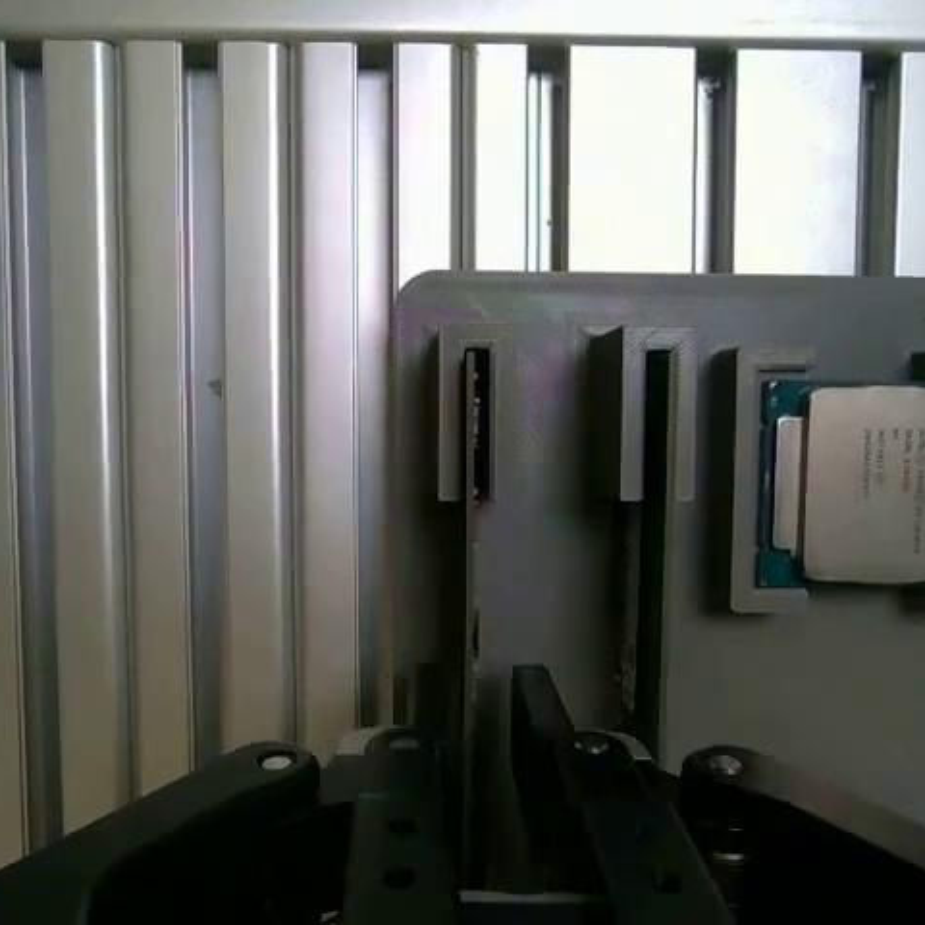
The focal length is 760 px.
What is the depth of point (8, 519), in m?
0.179
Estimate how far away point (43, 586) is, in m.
0.183
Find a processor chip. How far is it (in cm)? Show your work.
Position in the image: (889, 448)
Opposite edges: (884, 582), (894, 385)
Apparent size = √((894 − 884)² + (582 − 385)²) = 197 px
Physical size ≈ 4.3 cm
Distance from the camera = focal length × physical size ÷ apparent size = 760 × 4.3 ÷ 197 = 16.6 cm
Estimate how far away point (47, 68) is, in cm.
17.5
